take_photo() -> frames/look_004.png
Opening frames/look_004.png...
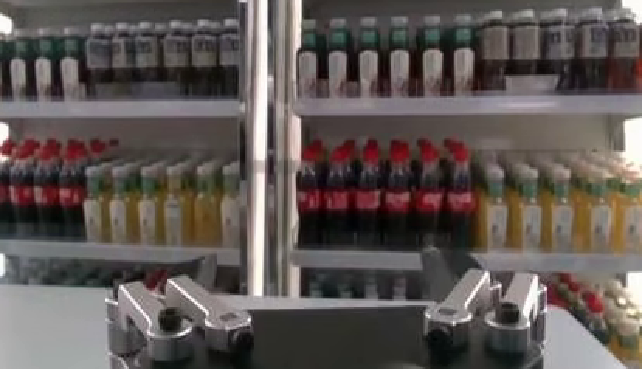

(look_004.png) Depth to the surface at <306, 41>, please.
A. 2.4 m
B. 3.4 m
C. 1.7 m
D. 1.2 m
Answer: D.
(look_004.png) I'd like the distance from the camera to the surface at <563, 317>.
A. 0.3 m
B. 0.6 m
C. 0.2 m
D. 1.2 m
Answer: B.
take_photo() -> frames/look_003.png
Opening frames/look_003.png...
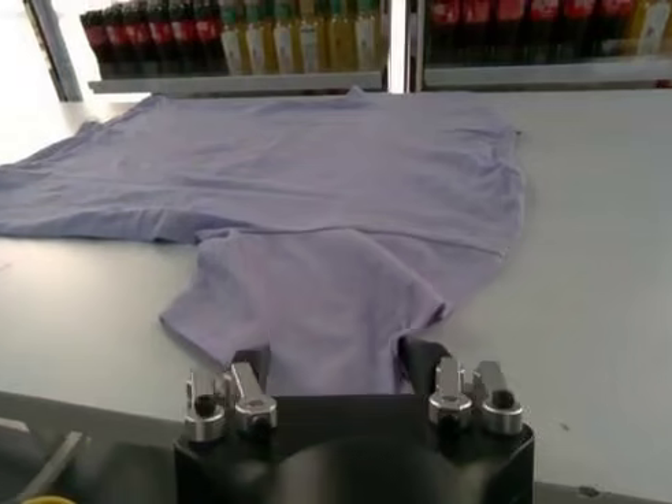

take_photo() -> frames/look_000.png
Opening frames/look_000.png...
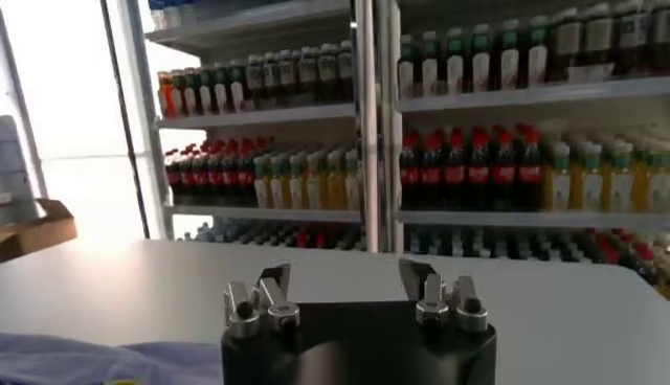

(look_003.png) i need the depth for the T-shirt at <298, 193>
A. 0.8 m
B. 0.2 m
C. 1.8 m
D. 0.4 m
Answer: D.
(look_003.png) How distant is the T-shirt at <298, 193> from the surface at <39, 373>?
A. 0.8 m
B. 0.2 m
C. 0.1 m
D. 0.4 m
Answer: B.
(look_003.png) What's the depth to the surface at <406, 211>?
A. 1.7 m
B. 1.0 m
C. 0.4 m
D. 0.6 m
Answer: C.
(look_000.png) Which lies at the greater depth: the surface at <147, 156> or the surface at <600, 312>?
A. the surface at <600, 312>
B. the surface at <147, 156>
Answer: B.
